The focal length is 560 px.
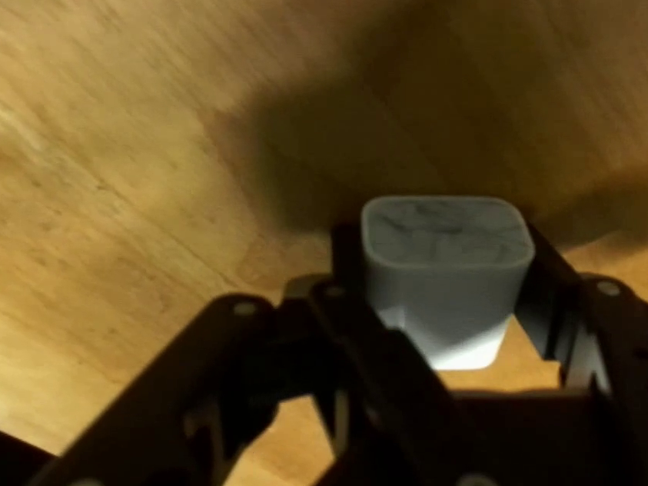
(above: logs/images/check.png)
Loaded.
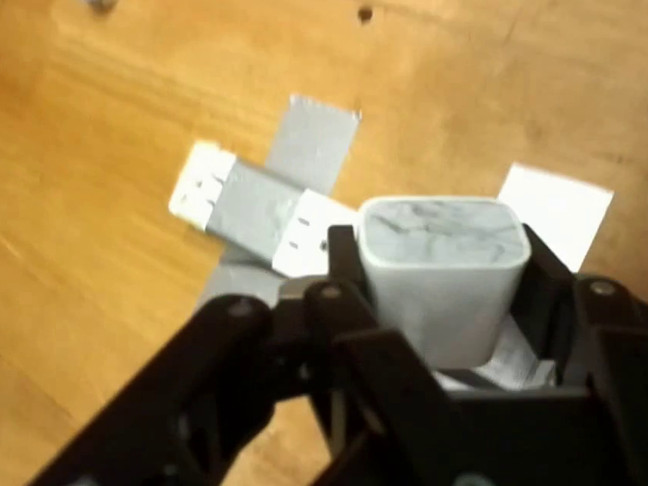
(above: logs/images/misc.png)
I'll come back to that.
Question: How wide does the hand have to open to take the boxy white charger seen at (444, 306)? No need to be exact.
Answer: Around 0.04 m

